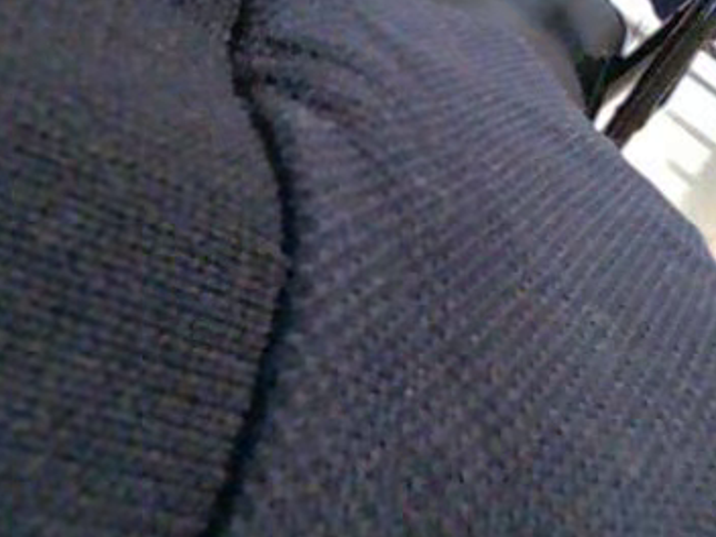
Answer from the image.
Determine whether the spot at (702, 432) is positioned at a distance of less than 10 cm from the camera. yep
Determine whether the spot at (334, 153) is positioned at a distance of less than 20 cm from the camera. yep
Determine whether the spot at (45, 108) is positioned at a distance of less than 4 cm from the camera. nope
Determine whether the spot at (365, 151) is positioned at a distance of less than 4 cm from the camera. nope
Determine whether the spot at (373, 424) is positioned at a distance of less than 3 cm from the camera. nope
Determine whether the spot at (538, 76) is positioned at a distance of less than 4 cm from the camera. nope
